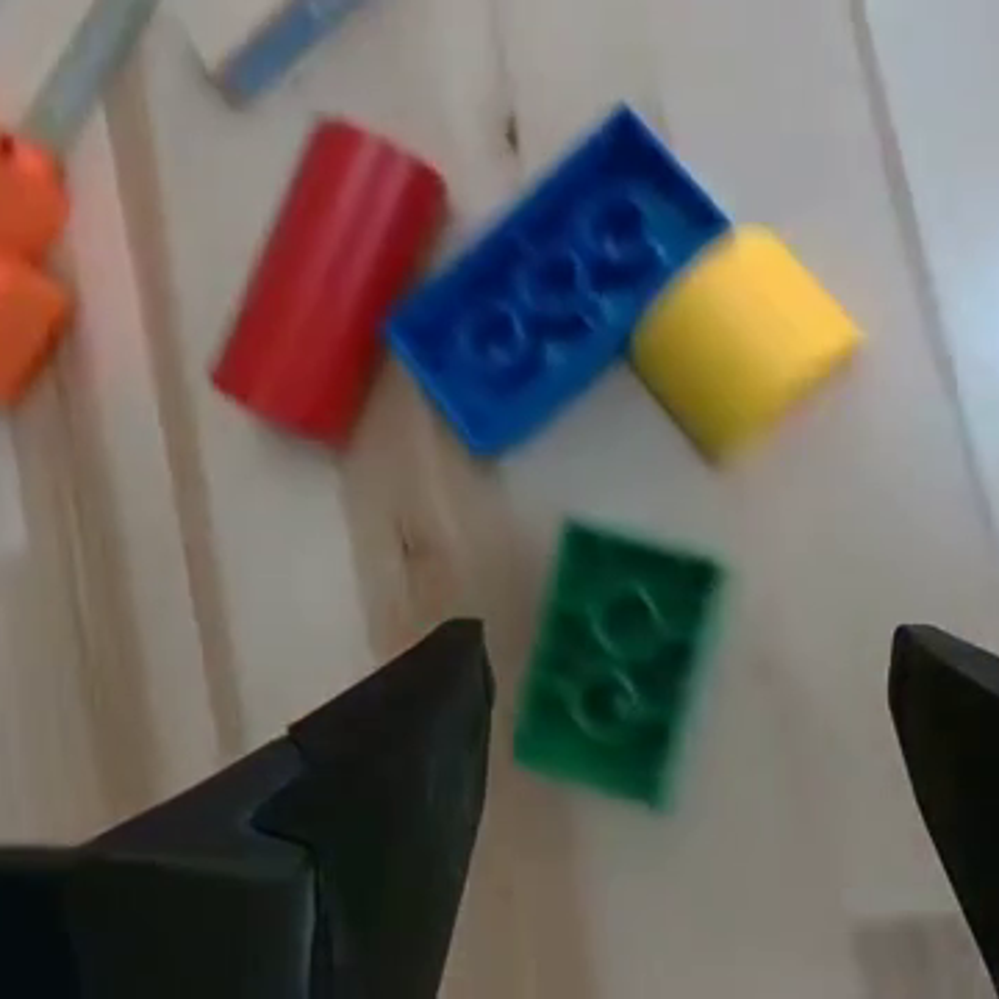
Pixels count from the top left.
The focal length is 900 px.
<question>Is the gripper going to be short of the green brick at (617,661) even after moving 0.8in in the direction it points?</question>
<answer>Yes.</answer>
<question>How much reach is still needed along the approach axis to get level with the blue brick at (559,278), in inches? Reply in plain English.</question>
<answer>The fingertips would come level with the blue brick at (559,278) after a forward move of 3.1in.</answer>
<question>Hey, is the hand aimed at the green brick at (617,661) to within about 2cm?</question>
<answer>No.</answer>
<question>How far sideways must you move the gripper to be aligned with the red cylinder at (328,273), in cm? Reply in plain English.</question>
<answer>The lateral move that lines the hand up with the red cylinder at (328,273) is 6.6cm to the left.</answer>
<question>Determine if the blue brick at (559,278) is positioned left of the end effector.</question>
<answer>Yes.</answer>
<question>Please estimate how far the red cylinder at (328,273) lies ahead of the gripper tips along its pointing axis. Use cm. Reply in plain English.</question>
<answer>Moving straight along its axis, the tool tip reaches the level of the red cylinder at (328,273) after 8.4cm.</answer>
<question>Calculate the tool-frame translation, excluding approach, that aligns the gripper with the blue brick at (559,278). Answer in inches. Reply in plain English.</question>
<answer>To center the blue brick at (559,278) on the tool axis, the gripper moves 0.8in to the left and 1.4in up.</answer>
